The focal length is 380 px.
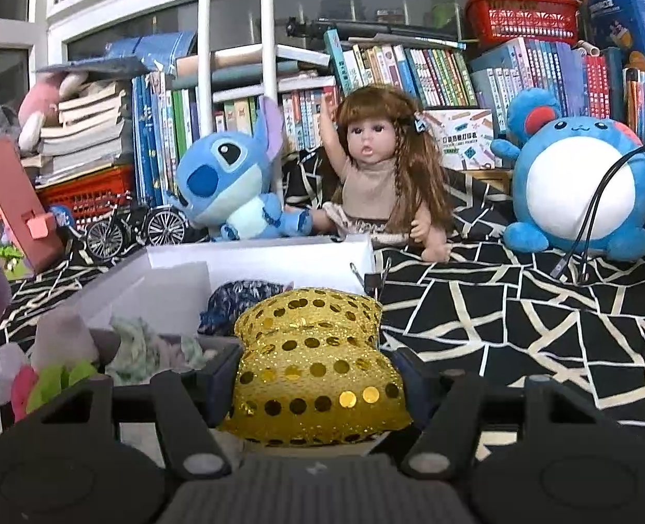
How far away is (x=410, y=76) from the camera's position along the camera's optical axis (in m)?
0.586

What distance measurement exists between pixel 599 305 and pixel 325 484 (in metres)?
0.373

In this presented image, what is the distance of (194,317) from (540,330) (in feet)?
0.974

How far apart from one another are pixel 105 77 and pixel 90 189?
8.07 inches

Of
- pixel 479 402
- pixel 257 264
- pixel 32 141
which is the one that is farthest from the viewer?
pixel 32 141

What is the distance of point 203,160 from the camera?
1.569ft

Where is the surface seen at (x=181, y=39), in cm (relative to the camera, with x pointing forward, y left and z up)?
(70.0, 30.5, 48.3)

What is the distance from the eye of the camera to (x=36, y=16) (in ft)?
2.078

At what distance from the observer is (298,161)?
587 mm

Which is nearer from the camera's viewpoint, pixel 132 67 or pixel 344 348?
pixel 344 348

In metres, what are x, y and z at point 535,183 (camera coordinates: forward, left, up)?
(0.422, -0.265, 0.097)

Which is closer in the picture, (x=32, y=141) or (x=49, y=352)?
(x=49, y=352)

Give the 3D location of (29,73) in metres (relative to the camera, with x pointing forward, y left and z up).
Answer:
(0.684, 0.744, 0.479)

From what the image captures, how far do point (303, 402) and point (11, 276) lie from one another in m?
0.656

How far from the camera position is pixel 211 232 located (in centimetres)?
58.9

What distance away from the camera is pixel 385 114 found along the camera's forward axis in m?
0.454

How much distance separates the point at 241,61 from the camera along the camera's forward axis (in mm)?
573

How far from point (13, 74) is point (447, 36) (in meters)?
0.977

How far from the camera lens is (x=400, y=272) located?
1.396 ft

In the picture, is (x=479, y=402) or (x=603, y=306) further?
(x=603, y=306)

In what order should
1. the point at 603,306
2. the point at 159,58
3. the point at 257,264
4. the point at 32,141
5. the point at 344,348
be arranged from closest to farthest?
1. the point at 344,348
2. the point at 603,306
3. the point at 257,264
4. the point at 32,141
5. the point at 159,58

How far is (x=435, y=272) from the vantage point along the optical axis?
42.3 cm

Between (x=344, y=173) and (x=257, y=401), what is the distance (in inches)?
17.17
